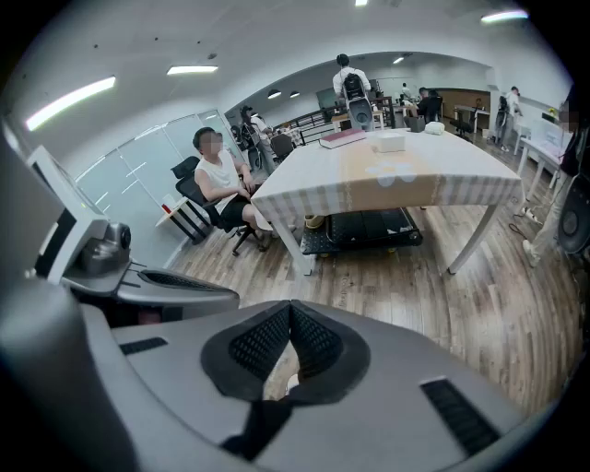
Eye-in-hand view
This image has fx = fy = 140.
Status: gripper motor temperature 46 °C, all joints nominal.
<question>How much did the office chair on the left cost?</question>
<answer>The photo cannot show its price.</answer>
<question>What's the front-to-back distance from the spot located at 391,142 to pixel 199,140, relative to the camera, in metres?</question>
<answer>0.376 metres</answer>
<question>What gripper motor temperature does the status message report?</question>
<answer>46 °C</answer>
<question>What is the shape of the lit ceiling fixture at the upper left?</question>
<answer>It is a long, narrow bar.</answer>
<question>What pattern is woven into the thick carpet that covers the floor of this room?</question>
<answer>The floor is not carpeted; it has a wood-plank appearance.</answer>
